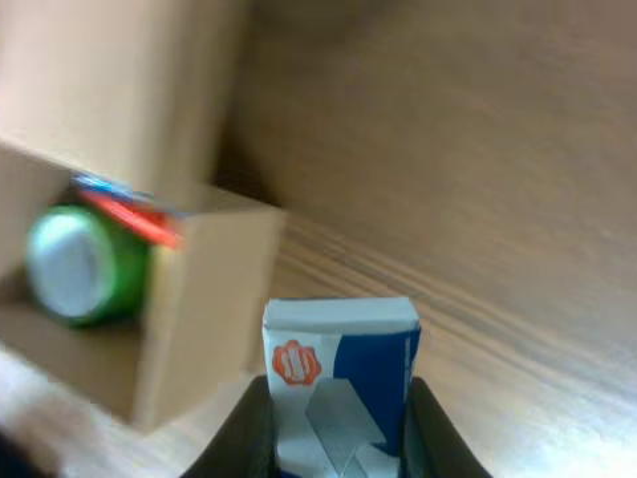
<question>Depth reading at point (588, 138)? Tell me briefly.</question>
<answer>From the lens, point (588, 138) is about 22.3 centimeters away.</answer>
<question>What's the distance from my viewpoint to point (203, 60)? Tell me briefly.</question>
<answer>From the viewpoint of this photo, point (203, 60) is 20.7 centimeters away.</answer>
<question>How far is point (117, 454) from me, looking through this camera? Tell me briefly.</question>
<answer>The range from the camera to point (117, 454) is 40.9 centimeters.</answer>
